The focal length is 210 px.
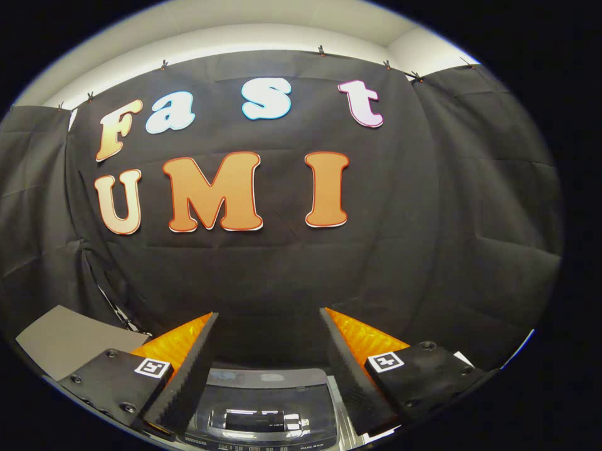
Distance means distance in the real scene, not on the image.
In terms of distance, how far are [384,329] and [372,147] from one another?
1.043m

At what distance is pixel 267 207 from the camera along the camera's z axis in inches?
29.61

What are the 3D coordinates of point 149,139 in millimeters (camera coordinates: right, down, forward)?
(-616, -436, 621)

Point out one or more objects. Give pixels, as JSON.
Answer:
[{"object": "washing machine", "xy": [266, 413]}, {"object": "grey flat panel", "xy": [68, 338]}]

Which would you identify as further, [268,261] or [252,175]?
[268,261]

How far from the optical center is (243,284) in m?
0.813

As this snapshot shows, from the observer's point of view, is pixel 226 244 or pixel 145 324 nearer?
pixel 226 244

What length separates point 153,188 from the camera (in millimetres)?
672

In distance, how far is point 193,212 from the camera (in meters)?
0.727

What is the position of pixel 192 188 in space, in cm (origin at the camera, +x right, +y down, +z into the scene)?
(-40.9, -16.7, 69.5)

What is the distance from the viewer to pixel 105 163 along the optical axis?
23.52 inches

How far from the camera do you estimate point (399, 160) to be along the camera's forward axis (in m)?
0.779

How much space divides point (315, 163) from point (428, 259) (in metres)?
0.758

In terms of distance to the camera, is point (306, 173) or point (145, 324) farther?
point (145, 324)

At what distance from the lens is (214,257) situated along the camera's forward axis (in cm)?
77.4

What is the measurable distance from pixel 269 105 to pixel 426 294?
4.101 feet

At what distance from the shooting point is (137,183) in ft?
2.146

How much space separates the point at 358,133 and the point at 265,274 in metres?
0.770
